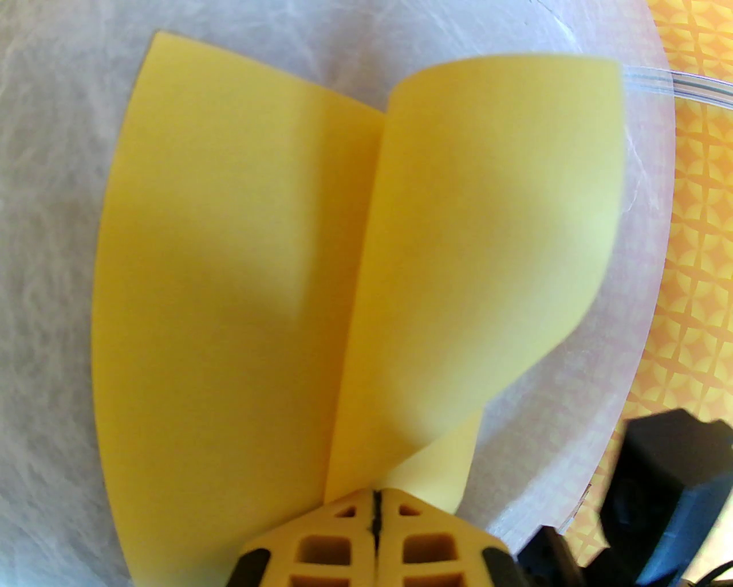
The distance between the lens and point column 519, row 563 is 0.139 m.
The distance between the lens and point column 635, row 93 is 0.170 m.
Relative to the camera, point column 387, row 207 sits at a depth of 0.064 m.
The straight-line distance between point column 372, row 138 and point column 647, row 522 is 0.121 m.
The scene depth at point column 372, row 138 is 0.061 m.
Between point column 375, row 149 and point column 635, row 93, the distance is 0.236 m.
The camera sees point column 647, row 522 at a depth of 0.071 m.
The z-distance from the camera to point column 198, row 330 is 0.052 m.
